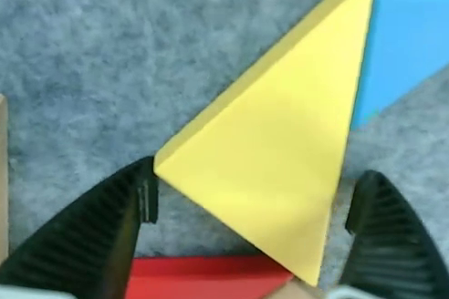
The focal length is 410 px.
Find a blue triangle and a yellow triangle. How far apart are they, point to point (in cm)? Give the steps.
Blue triangle: at (416, 36), depth ~ 8.9 cm
Yellow triangle: at (258, 159), depth ~ 10.8 cm
Difference in the image plane ~ 4.3 cm
Depth difference = 10.8 - 8.9 = 1.9 cm
Straight-line distance = sqrt(difference in the image plane**2 + depth difference**2) = sqrt(4.3**2 + 1.9**2) = 4.7 cm
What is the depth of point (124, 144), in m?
0.12
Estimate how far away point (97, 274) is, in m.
0.08
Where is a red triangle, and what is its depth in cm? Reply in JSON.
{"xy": [189, 283], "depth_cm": 12.9}
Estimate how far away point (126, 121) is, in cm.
11.2
